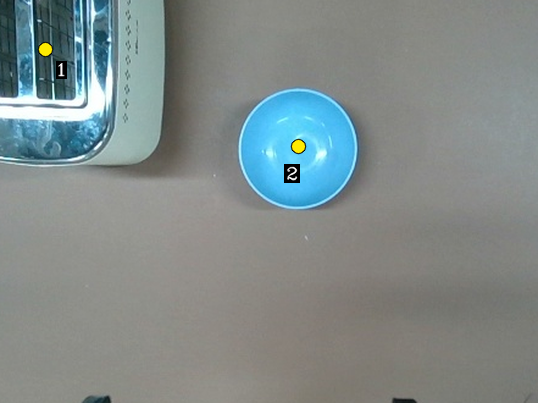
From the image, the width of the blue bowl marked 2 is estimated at 0.140m.
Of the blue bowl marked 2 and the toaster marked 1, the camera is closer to the toaster.
